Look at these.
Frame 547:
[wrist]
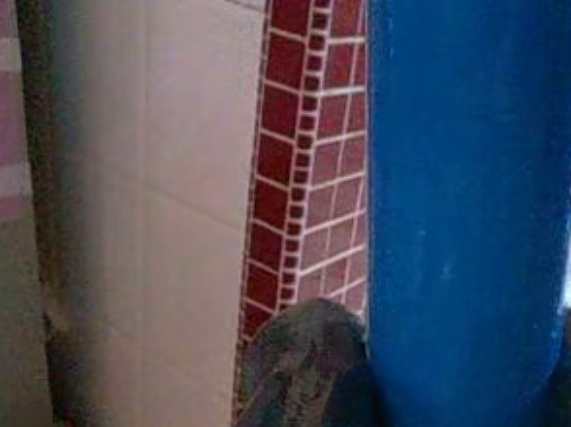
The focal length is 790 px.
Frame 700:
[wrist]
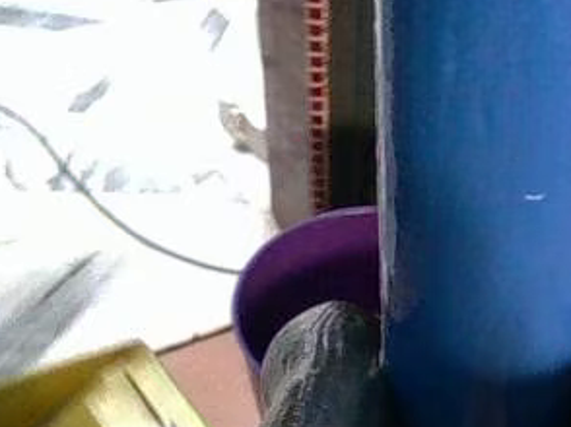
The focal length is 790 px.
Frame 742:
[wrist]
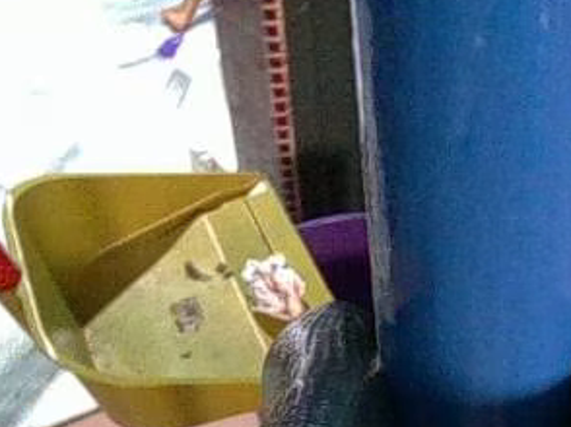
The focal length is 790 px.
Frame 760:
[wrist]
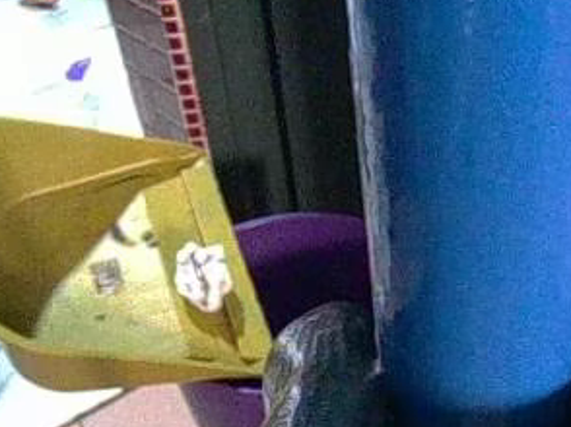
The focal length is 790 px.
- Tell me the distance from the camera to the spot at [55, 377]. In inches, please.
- 25.2 in.
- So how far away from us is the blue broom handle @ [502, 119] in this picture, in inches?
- 2.4 in.
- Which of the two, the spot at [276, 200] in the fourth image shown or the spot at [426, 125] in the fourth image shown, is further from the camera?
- The spot at [276, 200] in the fourth image shown.
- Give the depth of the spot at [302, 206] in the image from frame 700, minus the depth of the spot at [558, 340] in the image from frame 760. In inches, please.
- 42.1 in.
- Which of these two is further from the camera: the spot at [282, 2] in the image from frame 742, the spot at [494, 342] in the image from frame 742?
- The spot at [282, 2] in the image from frame 742.
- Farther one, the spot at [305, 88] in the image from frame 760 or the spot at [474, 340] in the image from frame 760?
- The spot at [305, 88] in the image from frame 760.
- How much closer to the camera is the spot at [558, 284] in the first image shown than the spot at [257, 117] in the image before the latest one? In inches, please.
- 41.0 in.
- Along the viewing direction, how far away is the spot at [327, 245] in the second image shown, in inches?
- 32.7 in.
